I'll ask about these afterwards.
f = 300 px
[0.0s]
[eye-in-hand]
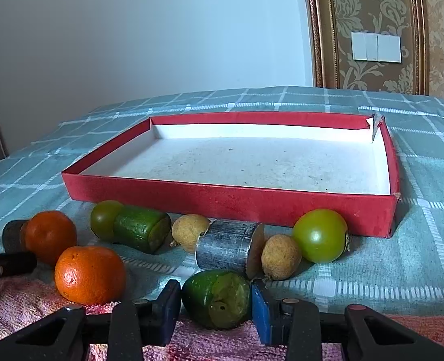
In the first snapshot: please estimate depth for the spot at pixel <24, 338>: 2.4 inches
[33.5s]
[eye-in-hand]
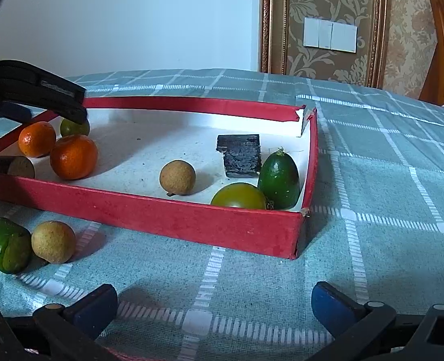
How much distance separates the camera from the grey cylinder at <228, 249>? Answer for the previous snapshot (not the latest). 6.6 inches
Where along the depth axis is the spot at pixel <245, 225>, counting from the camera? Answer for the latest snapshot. 6.5 inches
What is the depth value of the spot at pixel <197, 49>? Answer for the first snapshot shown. 36.5 inches
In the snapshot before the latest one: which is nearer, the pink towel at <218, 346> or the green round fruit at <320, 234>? the pink towel
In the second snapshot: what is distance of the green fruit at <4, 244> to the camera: 5.6 inches
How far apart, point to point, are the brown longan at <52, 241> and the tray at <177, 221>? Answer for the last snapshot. 3.0 inches
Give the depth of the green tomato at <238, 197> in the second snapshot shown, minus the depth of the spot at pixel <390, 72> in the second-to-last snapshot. -25.3 inches
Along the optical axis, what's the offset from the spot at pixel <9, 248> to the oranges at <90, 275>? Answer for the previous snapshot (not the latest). -1.7 inches
